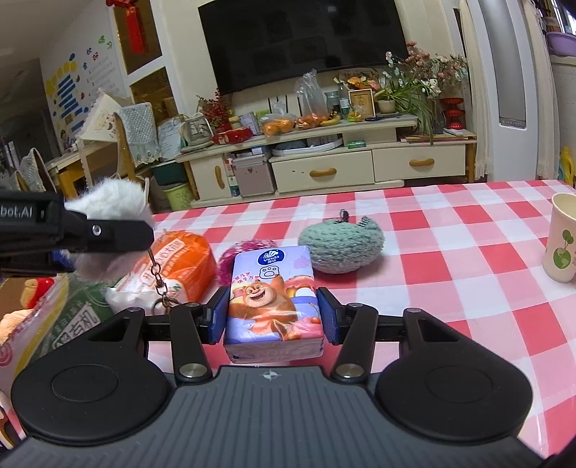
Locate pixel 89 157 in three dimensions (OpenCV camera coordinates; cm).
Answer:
(-113.3, -44.6, 137.4)

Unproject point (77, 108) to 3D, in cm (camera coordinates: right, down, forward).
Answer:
(-189.9, -118.2, 195.7)

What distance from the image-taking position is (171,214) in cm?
61.3

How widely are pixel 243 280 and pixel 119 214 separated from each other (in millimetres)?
72

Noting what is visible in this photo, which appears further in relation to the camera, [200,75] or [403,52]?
[200,75]

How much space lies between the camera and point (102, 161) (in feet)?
4.85

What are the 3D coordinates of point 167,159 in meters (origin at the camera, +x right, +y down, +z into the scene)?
(-0.714, -0.478, 1.735)

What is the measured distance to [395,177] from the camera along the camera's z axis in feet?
4.09

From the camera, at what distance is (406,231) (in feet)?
1.09

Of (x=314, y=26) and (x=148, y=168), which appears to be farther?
(x=148, y=168)

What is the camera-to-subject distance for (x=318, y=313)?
4.38 inches

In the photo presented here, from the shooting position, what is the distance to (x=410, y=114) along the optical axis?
1180 mm

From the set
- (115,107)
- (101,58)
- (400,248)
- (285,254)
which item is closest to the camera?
(285,254)

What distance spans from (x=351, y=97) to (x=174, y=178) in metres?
1.21

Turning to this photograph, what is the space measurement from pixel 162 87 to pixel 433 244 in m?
2.01

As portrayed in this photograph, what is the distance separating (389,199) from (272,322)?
381 mm

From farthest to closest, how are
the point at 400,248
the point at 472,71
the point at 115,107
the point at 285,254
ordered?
the point at 115,107 → the point at 472,71 → the point at 400,248 → the point at 285,254

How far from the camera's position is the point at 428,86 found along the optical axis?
1.07m

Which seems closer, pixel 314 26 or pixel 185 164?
pixel 314 26

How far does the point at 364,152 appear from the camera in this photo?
123.2 centimetres

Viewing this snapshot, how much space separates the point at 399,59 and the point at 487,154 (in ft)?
2.26

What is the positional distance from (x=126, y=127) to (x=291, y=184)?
3.475 ft

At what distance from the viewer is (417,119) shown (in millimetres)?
1120
